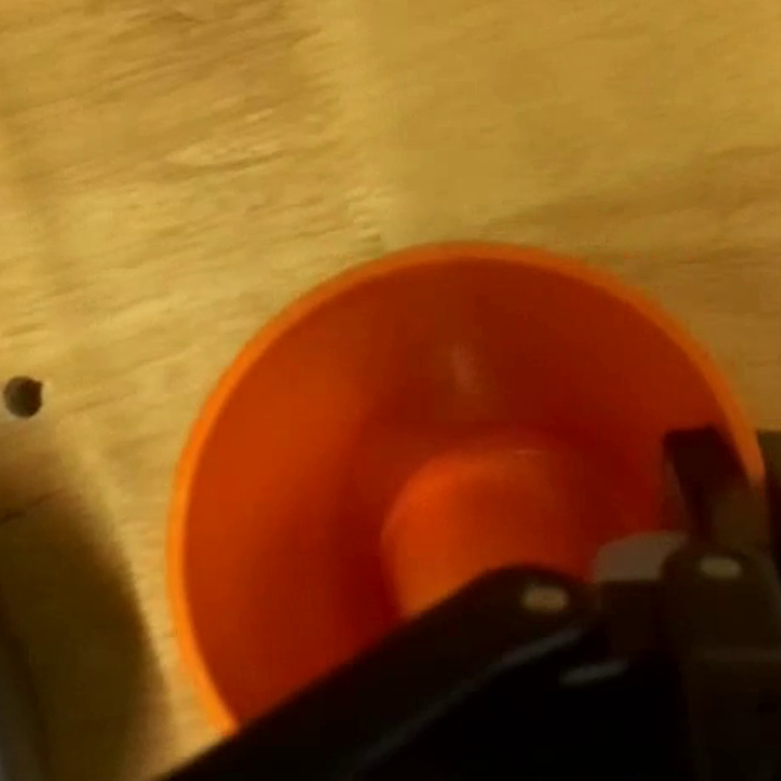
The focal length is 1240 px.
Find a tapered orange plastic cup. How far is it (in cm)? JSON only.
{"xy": [436, 416], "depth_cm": 21.2}
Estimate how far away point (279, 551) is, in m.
0.185
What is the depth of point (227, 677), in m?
0.160
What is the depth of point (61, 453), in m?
0.282
